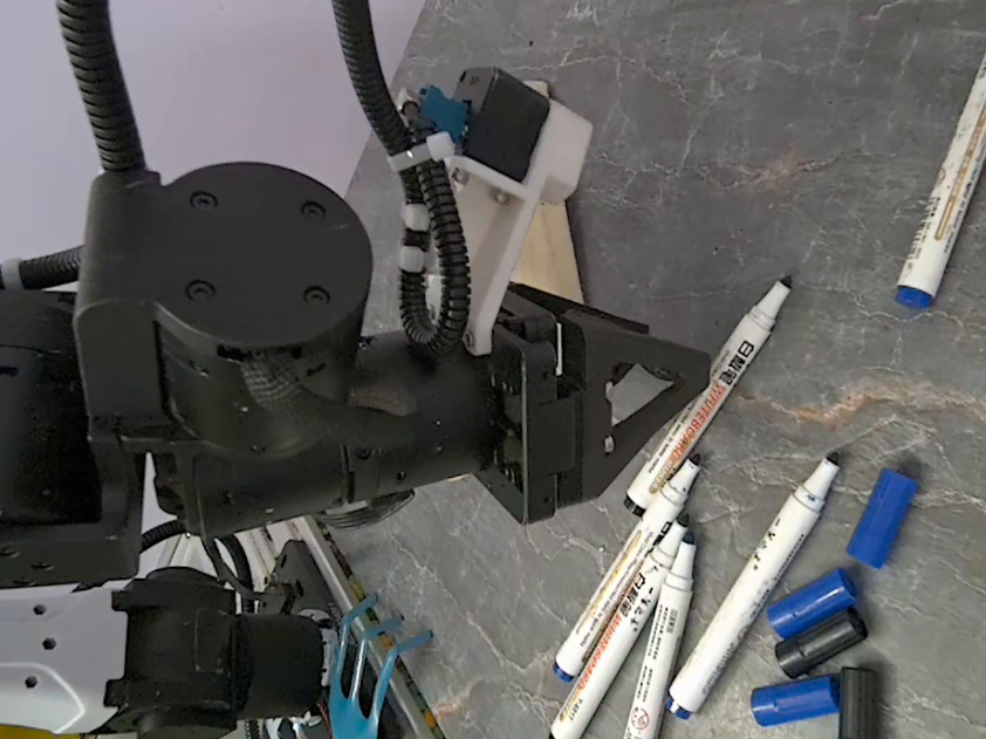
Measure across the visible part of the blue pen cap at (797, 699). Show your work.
Physical size ≈ 3.3 cm
Edges: (752, 709), (837, 692)
Size in pixels = √((837 - 752)² + (709 - 692)²) = 87 px
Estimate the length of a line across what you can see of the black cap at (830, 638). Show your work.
Physical size ≈ 3.5 cm
Edges: (779, 664), (863, 622)
Size in pixels = √((863 - 779)² + (664 - 622)²) = 94 px
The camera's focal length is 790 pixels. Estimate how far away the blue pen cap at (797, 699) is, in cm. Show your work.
Distance = focal length · physical size / size in pixels = 790 · 3.3 / 87 = 30.0 cm
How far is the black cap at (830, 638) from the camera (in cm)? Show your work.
Distance = focal length · physical size / size in pixels = 790 · 3.5 / 94 = 29.4 cm
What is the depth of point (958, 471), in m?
0.287
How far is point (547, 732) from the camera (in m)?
0.398
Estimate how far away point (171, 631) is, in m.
0.438
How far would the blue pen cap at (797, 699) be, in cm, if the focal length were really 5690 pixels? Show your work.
Distance = focal length · physical size / size in pixels = 5690 · 3.3 / 87 = 215.8 cm
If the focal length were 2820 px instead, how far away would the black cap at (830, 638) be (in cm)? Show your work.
Distance = focal length · physical size / size in pixels = 2820 · 3.5 / 94 = 105.0 cm
